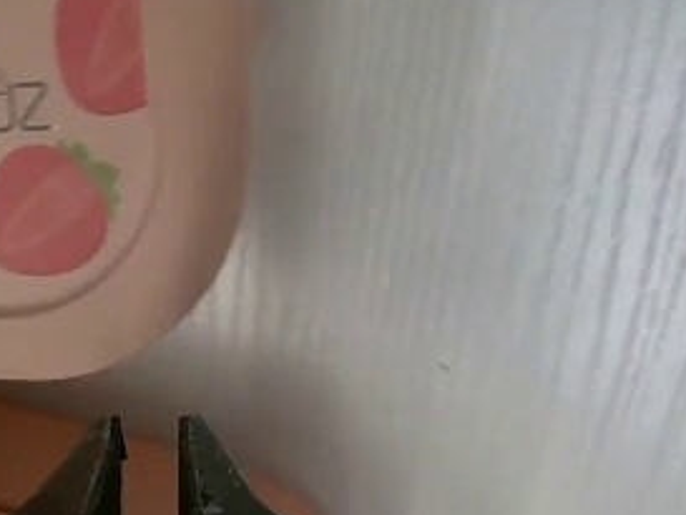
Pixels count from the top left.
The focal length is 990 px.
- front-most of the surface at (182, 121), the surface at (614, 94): The surface at (182, 121).
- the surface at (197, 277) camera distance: 6.1 inches.
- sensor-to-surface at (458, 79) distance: 7.4 inches.
